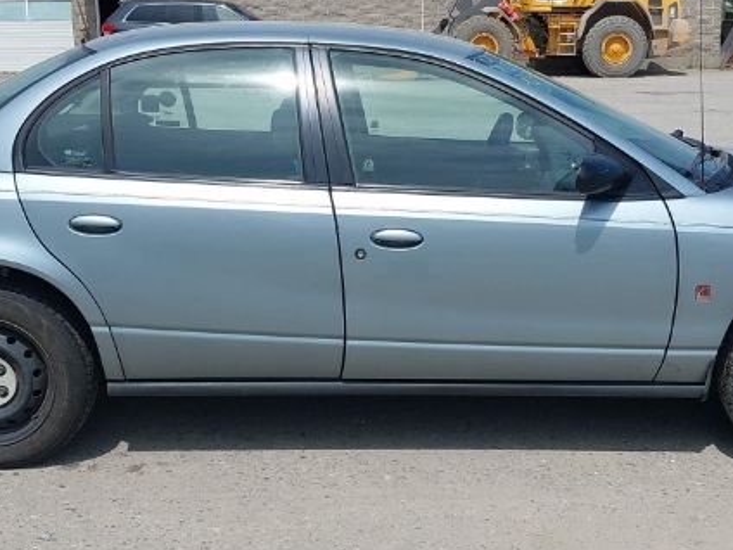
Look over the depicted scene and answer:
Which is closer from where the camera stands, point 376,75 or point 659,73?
point 376,75

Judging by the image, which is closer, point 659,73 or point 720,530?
point 720,530

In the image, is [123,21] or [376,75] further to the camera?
[123,21]

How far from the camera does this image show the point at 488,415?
481 cm

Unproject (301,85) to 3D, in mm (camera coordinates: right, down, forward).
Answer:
(-238, -697, 4284)

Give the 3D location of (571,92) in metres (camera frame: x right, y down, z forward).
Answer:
(0.81, -0.72, 4.57)

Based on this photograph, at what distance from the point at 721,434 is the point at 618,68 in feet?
68.8

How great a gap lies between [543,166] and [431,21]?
2646 cm

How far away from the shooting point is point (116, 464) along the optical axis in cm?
435

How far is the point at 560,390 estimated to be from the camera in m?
4.26

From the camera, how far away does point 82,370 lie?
4225 millimetres

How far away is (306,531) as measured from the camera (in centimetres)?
380

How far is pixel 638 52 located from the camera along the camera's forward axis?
24.6 m

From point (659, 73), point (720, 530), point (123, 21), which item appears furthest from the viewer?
point (659, 73)

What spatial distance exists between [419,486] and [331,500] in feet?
1.07

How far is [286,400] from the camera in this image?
5022 mm

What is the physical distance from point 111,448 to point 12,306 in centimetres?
70

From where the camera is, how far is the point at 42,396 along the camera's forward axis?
14.1 feet

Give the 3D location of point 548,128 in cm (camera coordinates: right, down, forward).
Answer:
(67, -54, 427)

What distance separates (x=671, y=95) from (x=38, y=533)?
61.2 ft

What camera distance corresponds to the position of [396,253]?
161 inches

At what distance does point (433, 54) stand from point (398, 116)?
0.27m

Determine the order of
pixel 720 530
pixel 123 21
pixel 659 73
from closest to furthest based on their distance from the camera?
pixel 720 530
pixel 123 21
pixel 659 73
